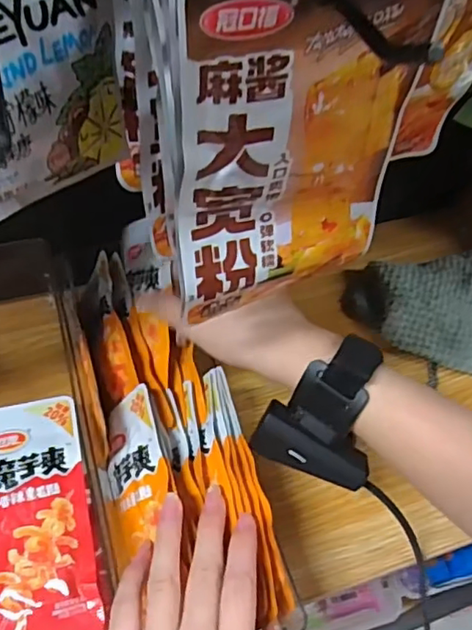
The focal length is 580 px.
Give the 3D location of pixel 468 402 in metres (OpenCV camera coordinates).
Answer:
(0.186, 0.070, 0.458)

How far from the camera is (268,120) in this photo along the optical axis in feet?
0.63

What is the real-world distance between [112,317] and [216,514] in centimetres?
15.7

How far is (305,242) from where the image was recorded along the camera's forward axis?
0.25 m

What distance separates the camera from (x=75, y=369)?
385mm

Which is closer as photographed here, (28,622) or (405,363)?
(28,622)

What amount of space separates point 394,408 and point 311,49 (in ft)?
0.58

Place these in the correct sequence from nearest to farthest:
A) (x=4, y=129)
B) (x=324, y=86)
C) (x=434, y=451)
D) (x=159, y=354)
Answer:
(x=324, y=86) → (x=4, y=129) → (x=434, y=451) → (x=159, y=354)

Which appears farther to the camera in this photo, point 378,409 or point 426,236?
point 426,236

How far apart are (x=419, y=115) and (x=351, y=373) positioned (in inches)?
5.87

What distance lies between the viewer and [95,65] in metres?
0.23

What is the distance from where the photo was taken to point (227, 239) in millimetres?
236

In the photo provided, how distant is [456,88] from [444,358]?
220mm

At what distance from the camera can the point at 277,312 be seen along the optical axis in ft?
1.06

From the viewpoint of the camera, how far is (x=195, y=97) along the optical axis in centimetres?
18.0

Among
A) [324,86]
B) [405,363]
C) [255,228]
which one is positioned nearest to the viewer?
[324,86]

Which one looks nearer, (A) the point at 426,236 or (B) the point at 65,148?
(B) the point at 65,148

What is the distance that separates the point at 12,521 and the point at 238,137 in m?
0.28

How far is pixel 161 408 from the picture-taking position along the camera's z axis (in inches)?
14.78

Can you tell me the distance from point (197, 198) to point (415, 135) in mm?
187

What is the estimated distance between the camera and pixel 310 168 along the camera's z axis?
0.713 feet

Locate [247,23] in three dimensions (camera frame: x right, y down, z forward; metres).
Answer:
(0.003, -0.083, 0.167)

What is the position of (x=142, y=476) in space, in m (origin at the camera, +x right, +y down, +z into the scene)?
(-0.056, 0.098, 0.348)
